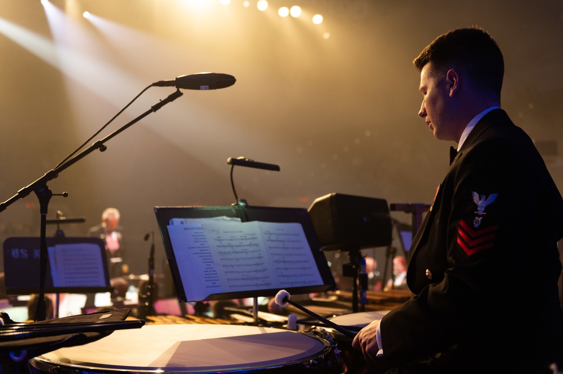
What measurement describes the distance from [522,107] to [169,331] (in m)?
8.90

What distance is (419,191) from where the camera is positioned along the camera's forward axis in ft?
39.3

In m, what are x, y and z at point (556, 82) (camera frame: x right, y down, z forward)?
(4.86, -1.85, 8.51)

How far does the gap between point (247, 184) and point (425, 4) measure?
8.68m

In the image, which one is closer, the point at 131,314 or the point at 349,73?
the point at 131,314

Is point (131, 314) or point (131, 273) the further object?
point (131, 273)

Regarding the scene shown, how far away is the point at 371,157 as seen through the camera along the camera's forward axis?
12.7 m

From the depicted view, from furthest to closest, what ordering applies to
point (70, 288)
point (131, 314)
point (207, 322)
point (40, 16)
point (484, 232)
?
point (40, 16) → point (131, 314) → point (70, 288) → point (207, 322) → point (484, 232)

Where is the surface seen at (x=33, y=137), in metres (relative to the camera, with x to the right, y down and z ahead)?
(-5.95, -1.20, 11.55)

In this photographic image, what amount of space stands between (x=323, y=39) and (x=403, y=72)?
168cm

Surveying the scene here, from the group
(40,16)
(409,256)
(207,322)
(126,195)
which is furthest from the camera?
(126,195)

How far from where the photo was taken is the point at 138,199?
551 inches

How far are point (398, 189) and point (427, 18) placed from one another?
18.3 feet

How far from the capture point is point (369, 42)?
9.01 m

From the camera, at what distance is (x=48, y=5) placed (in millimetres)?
8193

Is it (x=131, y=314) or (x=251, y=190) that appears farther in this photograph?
(x=251, y=190)

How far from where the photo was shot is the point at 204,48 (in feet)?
31.2

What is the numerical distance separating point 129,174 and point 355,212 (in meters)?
11.8

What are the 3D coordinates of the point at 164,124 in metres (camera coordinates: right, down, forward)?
(-3.12, -1.67, 12.87)

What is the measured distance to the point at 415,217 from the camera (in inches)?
127

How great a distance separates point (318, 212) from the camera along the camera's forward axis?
120 inches

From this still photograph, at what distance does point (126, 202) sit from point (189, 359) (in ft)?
43.0

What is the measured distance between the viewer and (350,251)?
9.93 feet
